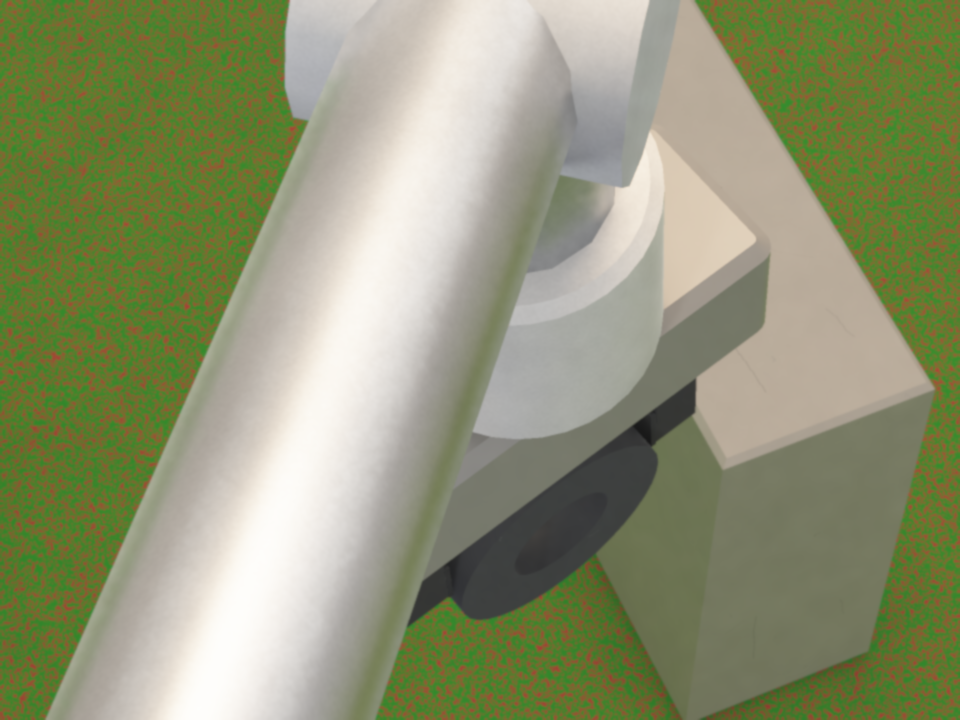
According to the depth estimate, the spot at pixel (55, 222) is 2.06m from the camera.
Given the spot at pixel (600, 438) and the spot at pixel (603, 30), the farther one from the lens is the spot at pixel (600, 438).
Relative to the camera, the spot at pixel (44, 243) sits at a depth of 2.05m.
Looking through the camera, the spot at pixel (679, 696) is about 1.83m away.
